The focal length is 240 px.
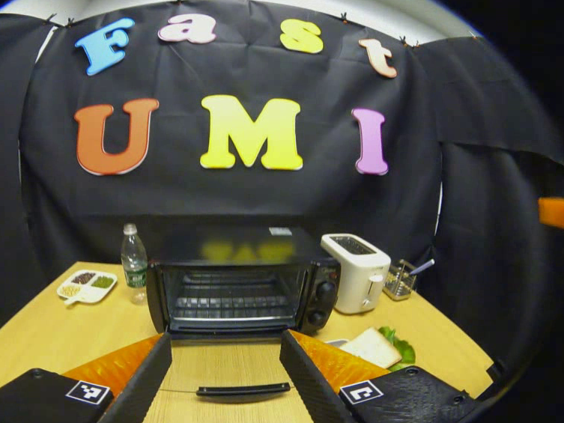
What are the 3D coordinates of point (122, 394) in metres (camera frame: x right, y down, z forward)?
(-0.056, 0.080, 0.049)

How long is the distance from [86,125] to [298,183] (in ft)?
2.459

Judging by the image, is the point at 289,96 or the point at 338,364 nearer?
the point at 338,364

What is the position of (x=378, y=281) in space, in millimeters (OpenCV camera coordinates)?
(220, 163, 477)

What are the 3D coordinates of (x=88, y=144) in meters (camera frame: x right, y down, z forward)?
(-0.595, -0.272, 0.551)

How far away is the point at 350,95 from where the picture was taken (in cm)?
79.9

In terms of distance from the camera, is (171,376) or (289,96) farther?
(289,96)

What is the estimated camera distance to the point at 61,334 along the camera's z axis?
0.252 metres

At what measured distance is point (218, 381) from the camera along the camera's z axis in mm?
273

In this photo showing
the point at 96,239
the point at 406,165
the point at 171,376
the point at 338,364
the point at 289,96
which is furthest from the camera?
the point at 406,165

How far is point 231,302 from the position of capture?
442mm

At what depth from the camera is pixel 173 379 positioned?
25.7cm

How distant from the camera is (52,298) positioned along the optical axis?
0.341m

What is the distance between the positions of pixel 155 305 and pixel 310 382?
333 mm

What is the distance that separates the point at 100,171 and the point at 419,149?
1.213 meters

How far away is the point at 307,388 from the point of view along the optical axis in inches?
3.35

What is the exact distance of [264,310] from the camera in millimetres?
426

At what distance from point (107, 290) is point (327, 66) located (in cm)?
112.4

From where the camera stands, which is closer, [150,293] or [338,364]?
[338,364]

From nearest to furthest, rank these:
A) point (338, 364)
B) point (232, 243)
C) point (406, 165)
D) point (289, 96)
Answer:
point (338, 364) < point (232, 243) < point (289, 96) < point (406, 165)

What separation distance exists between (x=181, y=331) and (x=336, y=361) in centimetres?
35.3

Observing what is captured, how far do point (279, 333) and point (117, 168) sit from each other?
2.253 feet

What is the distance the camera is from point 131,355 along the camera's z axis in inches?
3.31
